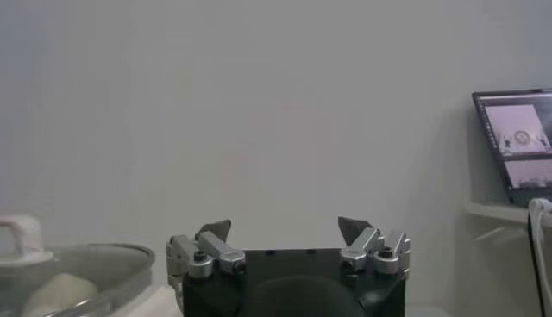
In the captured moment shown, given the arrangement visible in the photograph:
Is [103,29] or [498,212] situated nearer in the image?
[498,212]

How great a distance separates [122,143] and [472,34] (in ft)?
2.760

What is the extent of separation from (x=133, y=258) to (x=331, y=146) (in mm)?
443

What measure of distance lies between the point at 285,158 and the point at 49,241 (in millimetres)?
570

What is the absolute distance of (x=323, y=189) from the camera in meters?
0.637

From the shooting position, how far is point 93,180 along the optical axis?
637 millimetres

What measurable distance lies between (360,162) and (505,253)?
35.3cm

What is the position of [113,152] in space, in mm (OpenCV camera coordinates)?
(-371, -26, 636)

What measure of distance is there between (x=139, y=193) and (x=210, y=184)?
162 millimetres

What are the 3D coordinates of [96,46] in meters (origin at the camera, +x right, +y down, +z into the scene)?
(-0.411, -0.266, 0.637)

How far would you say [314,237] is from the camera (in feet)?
2.080

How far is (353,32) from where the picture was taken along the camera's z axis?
641 millimetres

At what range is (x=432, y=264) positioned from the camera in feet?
2.094

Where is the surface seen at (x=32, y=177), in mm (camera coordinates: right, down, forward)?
(-556, 31, 636)

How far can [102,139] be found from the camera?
63.6 centimetres

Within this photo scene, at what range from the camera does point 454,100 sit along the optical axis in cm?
65.0

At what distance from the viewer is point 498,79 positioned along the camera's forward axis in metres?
0.657

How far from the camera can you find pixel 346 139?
0.639 m

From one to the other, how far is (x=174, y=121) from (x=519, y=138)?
750mm

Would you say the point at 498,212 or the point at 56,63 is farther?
the point at 56,63
